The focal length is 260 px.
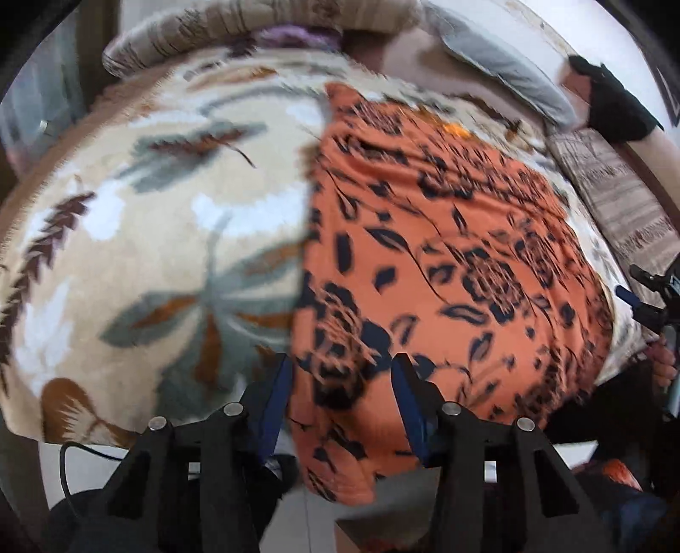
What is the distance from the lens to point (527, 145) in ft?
1.835

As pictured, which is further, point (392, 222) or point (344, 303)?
point (392, 222)

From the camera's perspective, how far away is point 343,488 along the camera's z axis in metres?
0.103

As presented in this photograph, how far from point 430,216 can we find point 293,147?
144mm

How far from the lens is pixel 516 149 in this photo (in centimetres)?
50.0

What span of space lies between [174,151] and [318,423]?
0.257 meters

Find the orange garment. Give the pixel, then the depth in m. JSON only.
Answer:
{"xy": [446, 238], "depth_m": 0.200}

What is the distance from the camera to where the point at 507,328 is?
176 millimetres

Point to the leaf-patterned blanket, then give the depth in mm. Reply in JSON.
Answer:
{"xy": [149, 204], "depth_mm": 151}

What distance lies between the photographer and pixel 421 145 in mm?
258

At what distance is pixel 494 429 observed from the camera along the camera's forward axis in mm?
63

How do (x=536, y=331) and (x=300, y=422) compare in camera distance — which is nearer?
(x=300, y=422)

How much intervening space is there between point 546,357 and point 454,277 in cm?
12.9

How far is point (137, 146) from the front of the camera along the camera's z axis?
18.2cm

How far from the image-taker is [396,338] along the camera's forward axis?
0.495 ft

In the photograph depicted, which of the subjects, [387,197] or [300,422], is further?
[387,197]

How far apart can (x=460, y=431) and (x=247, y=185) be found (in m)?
0.202

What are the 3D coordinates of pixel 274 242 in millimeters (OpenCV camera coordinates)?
(-41, -32, 162)

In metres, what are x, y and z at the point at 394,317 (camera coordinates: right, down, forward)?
(0.033, 0.015, 0.155)
